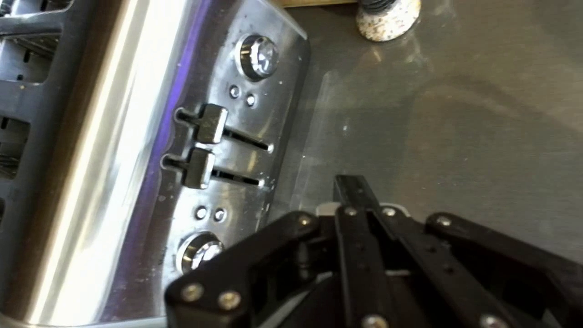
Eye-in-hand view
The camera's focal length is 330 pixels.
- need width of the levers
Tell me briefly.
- 0.8 inches wide.
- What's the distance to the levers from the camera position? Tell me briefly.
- It's about 9.4 inches away.
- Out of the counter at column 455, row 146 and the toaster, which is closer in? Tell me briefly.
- The toaster is closer to the camera.
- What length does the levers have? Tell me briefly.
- Somewhere around 1.1 inches.
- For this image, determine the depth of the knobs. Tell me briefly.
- About 10.9 inches from the camera.
